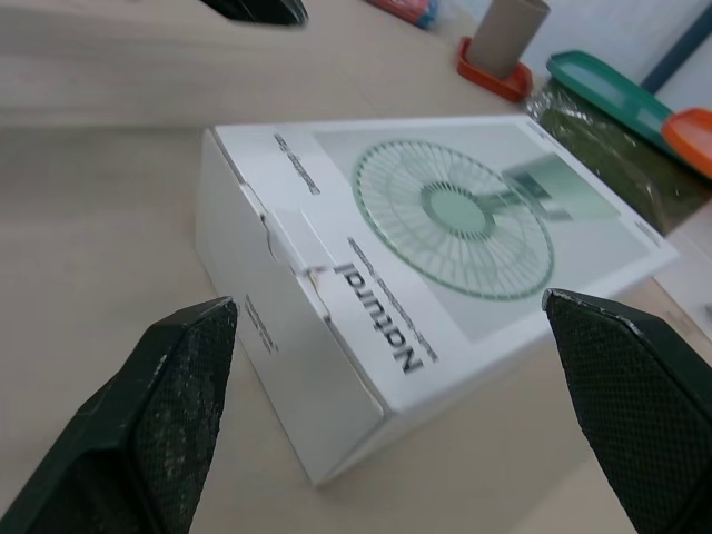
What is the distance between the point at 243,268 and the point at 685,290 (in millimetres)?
395

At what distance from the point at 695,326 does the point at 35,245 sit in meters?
0.493

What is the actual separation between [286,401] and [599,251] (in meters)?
0.180

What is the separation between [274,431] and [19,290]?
0.442 ft

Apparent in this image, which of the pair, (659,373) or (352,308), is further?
(352,308)

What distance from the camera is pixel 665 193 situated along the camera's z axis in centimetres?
42.5

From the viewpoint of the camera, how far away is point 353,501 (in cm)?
19.0

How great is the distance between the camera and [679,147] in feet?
1.176

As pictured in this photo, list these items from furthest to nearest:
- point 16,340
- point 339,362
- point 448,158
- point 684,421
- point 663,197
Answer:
point 663,197
point 448,158
point 16,340
point 339,362
point 684,421

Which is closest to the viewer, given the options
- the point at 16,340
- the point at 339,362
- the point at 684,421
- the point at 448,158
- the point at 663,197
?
the point at 684,421

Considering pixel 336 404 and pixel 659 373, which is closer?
pixel 659 373

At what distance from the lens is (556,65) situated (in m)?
0.518

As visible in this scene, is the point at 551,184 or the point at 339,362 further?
the point at 551,184

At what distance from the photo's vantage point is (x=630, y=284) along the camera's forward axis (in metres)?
0.227

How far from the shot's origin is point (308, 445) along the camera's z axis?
0.183 m

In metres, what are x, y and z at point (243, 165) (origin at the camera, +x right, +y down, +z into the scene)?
(-0.049, -0.044, 0.186)

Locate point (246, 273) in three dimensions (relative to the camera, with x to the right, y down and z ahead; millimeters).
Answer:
(-50, 2, 195)

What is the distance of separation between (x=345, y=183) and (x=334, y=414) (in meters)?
0.102

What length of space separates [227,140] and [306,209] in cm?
5.1

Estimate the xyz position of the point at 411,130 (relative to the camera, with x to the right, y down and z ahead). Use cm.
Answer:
(3.1, -8.0, 25.4)

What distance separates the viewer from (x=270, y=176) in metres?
0.187

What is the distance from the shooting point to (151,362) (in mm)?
65

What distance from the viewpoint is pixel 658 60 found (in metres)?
0.674
